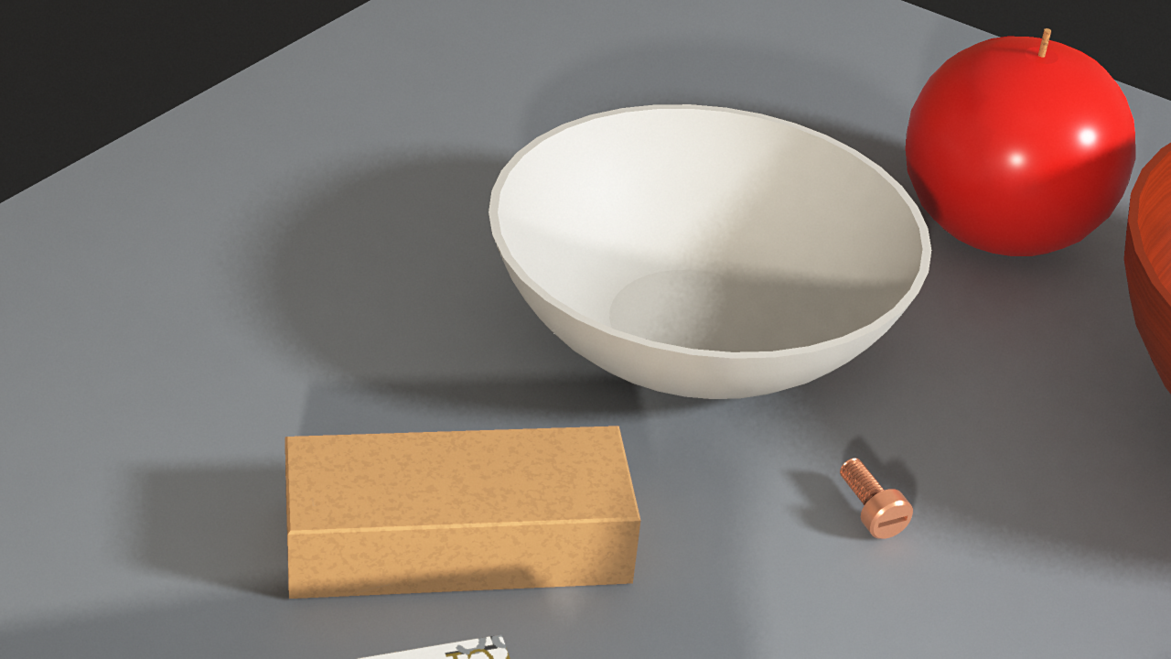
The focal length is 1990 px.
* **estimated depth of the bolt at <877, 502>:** 61.1 cm
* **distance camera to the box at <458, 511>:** 57.4 cm
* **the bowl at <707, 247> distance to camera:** 72.5 cm
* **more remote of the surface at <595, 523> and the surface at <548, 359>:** the surface at <548, 359>
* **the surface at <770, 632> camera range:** 58.3 cm
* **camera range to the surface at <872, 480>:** 62.3 cm
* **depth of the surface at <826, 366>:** 63.0 cm
